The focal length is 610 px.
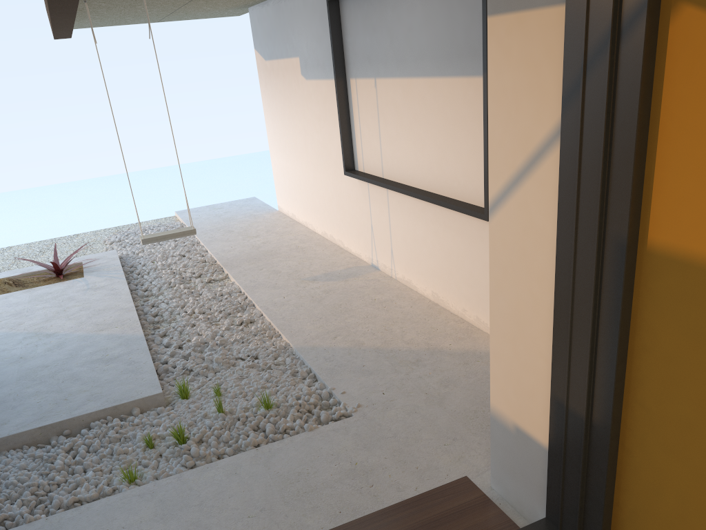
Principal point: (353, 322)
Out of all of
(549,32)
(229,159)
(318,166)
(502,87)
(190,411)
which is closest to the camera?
(549,32)

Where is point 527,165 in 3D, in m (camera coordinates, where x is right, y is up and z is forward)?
(0.51, 0.46, 1.77)

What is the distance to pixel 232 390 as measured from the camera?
342cm

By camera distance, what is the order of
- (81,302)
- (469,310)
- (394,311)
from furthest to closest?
(81,302)
(394,311)
(469,310)

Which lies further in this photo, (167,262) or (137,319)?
(167,262)

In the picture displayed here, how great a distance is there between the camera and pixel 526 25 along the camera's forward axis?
1637 mm

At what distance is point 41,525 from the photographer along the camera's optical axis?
2510 millimetres

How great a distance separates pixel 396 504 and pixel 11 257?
6164mm

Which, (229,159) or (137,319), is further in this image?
(229,159)

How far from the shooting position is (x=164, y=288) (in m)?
5.23

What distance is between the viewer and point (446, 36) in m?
3.33

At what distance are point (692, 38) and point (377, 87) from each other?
10.5ft

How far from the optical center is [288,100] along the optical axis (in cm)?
602

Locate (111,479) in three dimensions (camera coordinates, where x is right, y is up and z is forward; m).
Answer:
(-1.11, -0.72, 2.80)

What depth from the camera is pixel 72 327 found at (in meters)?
4.34

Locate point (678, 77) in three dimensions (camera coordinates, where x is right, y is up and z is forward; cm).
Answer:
(68, 51, 127)

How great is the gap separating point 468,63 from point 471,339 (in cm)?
155

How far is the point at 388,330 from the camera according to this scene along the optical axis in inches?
154

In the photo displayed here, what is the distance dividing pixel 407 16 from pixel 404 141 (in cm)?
75

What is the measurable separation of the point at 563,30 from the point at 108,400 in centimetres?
282

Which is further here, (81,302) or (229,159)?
(229,159)

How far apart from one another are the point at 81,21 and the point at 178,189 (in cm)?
730

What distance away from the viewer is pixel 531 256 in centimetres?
186
